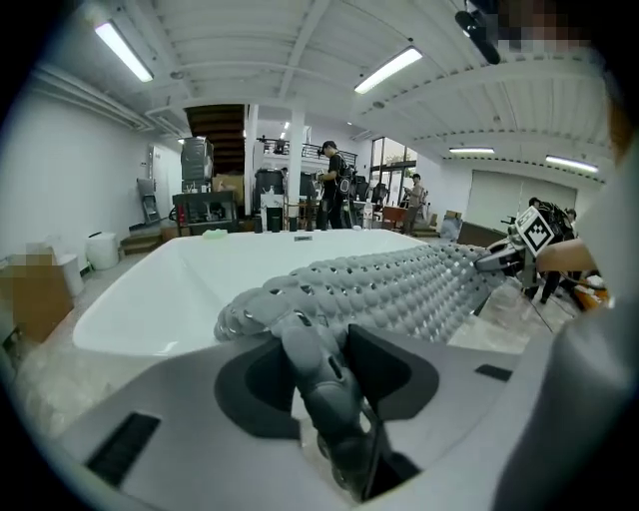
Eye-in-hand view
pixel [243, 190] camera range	2.54m.
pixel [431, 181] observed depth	4.40m.
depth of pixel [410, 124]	2.52m.
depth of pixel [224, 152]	2.96m.
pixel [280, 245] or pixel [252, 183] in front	Pixel [280, 245].
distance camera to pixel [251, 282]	0.76m.
